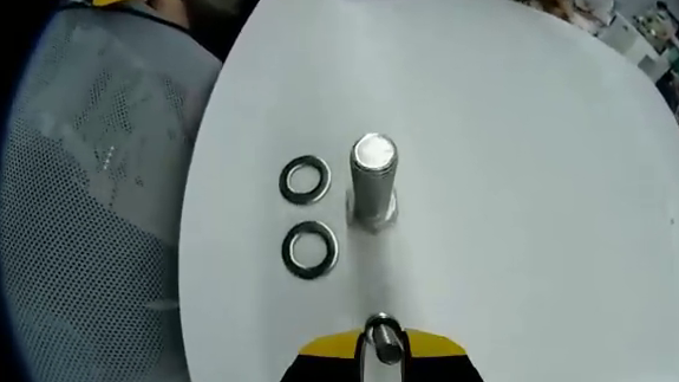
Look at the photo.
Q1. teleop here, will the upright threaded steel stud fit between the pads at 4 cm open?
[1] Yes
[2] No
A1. [1] Yes

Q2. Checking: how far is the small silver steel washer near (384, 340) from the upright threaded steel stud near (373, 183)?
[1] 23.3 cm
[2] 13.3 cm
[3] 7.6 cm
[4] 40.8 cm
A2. [3] 7.6 cm

